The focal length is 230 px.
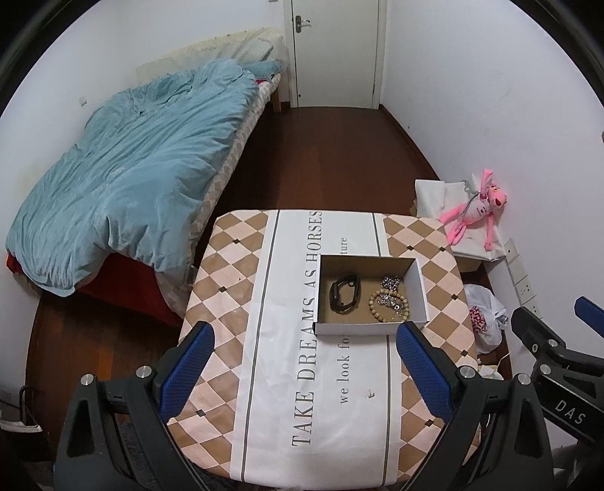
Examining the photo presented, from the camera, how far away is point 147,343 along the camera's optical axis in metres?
0.790

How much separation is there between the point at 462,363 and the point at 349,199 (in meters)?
1.041

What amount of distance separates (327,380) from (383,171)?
136.8cm

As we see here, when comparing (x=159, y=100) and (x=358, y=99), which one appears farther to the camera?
(x=358, y=99)

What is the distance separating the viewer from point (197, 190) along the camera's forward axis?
53.5cm

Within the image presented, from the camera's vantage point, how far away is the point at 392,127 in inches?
70.02

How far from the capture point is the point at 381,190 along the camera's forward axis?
1266 millimetres

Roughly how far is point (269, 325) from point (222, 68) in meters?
1.638

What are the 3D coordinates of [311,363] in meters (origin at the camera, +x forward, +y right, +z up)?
(0.353, 0.013, -0.175)

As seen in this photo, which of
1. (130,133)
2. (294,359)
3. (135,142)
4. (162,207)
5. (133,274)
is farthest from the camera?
(130,133)

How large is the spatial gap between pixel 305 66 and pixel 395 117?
99.0cm

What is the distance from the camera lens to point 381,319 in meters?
0.384

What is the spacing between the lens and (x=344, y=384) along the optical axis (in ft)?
1.084

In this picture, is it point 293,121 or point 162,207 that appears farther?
point 293,121

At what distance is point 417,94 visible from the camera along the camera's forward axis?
1226 mm

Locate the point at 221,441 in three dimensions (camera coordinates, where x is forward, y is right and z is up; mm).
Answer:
(272, -135, -302)

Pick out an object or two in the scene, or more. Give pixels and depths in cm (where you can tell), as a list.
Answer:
- open white cardboard box (417, 287): 36.3 cm
- checkered-cloth table (234, 272): 45.7 cm
- wooden bead bracelet (388, 306)
- black band (342, 294)

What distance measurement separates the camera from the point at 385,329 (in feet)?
1.116
